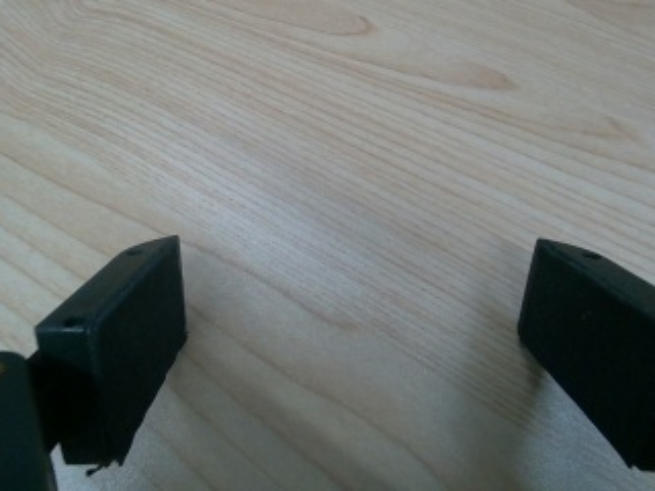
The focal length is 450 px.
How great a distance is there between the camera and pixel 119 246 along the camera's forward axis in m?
0.110

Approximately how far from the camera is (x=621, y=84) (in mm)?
142

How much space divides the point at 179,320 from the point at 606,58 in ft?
0.508

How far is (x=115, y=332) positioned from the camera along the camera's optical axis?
6.0cm

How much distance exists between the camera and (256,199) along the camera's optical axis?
11.8cm

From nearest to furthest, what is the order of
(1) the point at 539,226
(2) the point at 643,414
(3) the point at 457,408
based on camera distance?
1. (2) the point at 643,414
2. (3) the point at 457,408
3. (1) the point at 539,226

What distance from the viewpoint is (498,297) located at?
10.7cm

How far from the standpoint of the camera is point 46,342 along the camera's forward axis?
0.054m

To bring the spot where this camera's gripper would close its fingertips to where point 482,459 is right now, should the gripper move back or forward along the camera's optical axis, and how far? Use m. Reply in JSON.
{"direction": "back", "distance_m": 0.022}

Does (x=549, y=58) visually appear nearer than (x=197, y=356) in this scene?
No

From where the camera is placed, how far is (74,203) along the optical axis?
0.378 ft

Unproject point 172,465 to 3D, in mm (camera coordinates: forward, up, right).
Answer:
(87, -44, -31)

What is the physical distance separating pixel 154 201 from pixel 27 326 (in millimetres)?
42

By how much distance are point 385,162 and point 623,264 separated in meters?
0.064

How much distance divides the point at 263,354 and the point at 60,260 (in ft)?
0.186

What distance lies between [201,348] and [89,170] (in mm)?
62

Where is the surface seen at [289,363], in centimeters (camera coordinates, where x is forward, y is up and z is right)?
(9.8, -2.6, -0.8)

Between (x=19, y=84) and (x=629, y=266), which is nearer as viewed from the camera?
(x=629, y=266)

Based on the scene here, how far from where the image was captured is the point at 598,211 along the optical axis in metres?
0.119

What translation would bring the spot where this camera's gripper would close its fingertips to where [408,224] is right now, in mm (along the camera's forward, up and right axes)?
(3, 12, 17)

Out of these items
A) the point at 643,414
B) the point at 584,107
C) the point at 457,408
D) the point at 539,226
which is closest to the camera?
the point at 643,414

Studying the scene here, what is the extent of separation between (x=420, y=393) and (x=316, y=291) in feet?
0.106

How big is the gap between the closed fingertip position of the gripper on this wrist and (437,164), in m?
0.041

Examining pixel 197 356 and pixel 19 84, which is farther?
pixel 19 84

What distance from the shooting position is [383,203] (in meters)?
0.118

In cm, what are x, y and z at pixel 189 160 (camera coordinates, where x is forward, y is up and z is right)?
(12.3, 2.4, -3.9)

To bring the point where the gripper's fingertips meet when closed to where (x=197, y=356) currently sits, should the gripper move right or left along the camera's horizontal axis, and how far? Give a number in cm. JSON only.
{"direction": "left", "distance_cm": 3.3}
